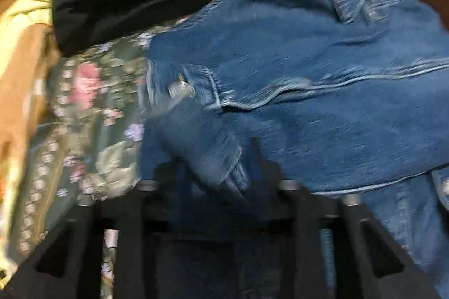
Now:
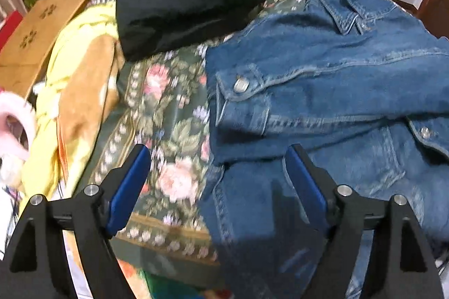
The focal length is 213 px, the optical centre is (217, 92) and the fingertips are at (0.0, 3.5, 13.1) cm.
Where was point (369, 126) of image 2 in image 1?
[384, 187]
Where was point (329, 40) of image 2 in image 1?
[325, 32]
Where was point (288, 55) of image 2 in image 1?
[264, 54]
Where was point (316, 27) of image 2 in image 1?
[306, 10]
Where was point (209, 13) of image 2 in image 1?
out of view
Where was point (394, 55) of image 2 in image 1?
[419, 65]
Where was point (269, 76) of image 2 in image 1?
[231, 92]
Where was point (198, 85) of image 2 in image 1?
[136, 90]
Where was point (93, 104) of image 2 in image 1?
[17, 117]
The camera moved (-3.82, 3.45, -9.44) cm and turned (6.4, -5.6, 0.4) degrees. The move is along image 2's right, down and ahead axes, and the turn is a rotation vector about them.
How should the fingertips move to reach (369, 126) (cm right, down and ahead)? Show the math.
Match in image 1: (384, 187)
Lens distortion: too large to triangulate
Estimated depth ≈ 17.2 cm
Right of the camera ≈ 15.2 cm
Down from the camera ≈ 3.4 cm
Offset = (right, down, depth) − fingertips = (15.2, 3.4, 17.2) − (0.0, 3.5, 13.1) = (15.2, -0.1, 4.1) cm
Between the fingers? no
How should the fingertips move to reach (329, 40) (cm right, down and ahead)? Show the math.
Match in image 1: (325, 32)
Lens distortion: too large to triangulate
Estimated depth ≈ 26.8 cm
Right of the camera ≈ 16.0 cm
Down from the camera ≈ -7.4 cm
Offset = (right, down, depth) − fingertips = (16.0, -7.4, 26.8) − (0.0, 3.5, 13.1) = (16.0, -10.9, 13.7) cm
Between the fingers? no
